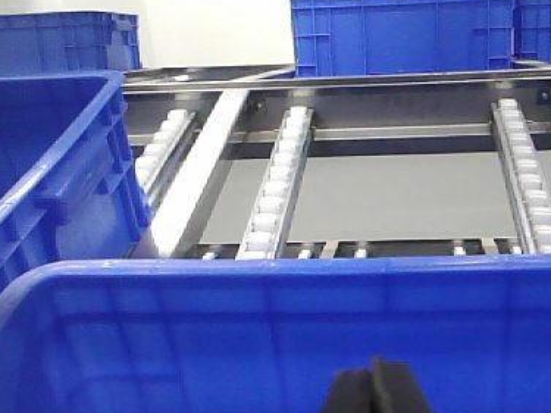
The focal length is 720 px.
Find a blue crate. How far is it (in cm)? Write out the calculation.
Pixel: (448, 27)
Endpoints: (295, 35), (512, 25)
Apparent size = sqrt((512 - 295)^2 + (35 - 25)^2) = 217 px
True size ≈ 41.9 cm
Distance = focal length * true size / apparent size = 720 * 41.9 / 217 = 139.0 cm
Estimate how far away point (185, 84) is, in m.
1.097
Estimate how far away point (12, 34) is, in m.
1.711
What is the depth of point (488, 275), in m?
0.406
